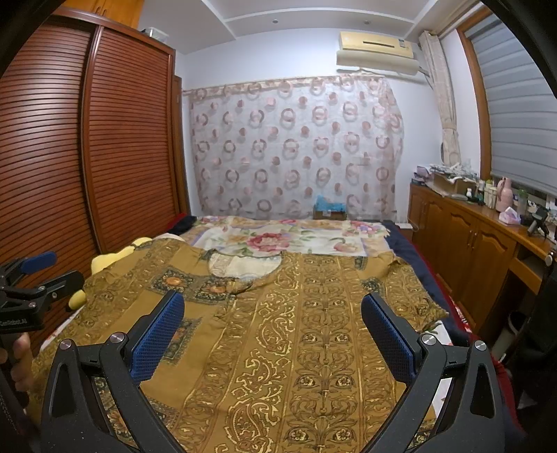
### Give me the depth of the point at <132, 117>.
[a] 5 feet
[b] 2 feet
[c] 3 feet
c

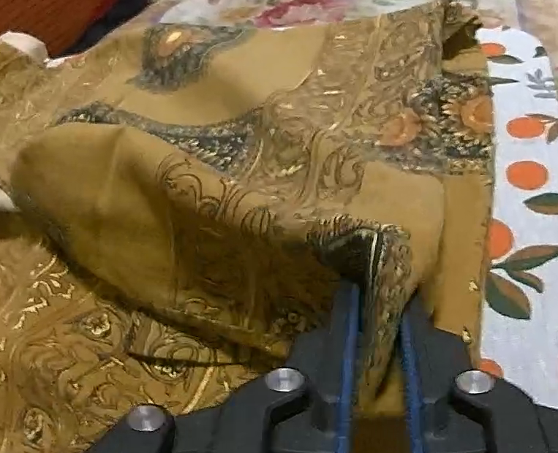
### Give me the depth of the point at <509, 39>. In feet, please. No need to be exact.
1 foot

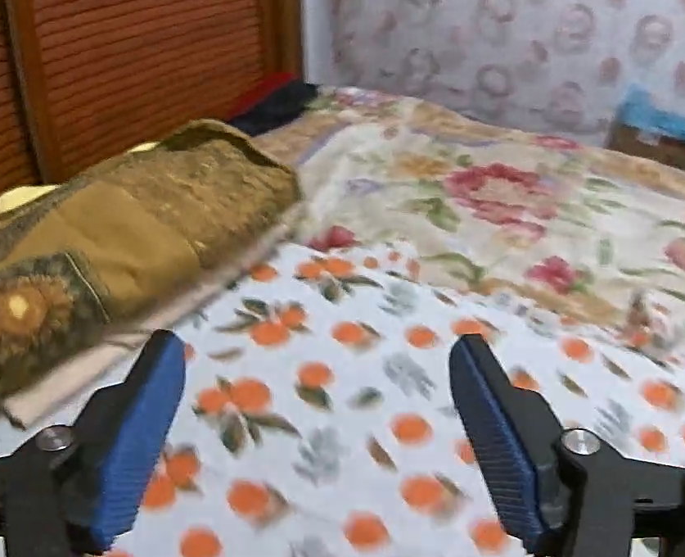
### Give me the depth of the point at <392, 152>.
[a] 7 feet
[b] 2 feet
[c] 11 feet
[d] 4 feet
d

